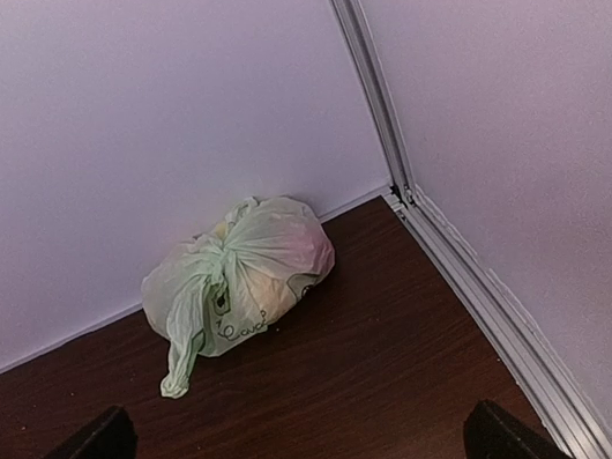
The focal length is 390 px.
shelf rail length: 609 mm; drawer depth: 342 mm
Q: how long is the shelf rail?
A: The shelf rail is 609 mm long.
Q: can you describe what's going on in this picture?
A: A tied-up, pale translucent bag with something inside sits on a dark brown wood-look surface, close to a plain pale wall. Another pale panel with a metallic strip along its edge meets the wall in a corner on the right. Two dark shapes, probably the gripper's fingers, poke in at the bottom corners.
Q: Which is farther out, pixel [42, 324] or pixel [508, 382]?
A: Of pixel [42, 324] and pixel [508, 382], the one sitting further away is pixel [42, 324].
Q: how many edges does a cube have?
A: 12 edges
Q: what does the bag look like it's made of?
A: It looks like thin, translucent plastic.
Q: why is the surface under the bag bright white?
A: it isn't, it's dark brown
Q: From this vantage point, how far off is the knot located at [228, 253]?
A: The distance from the camera to the knot located at [228, 253] is 48.2 cm.
Q: what depth is pixel [199, 133] at
A: The z-distance from the camera to pixel [199, 133] is 53.7 cm.
Q: How much farther than pixel [435, 50] is the point located at [296, 246] from the camera?
A: Taking pixel [435, 50] as the reference, the point located at [296, 246] is farther away by 15.2 cm.
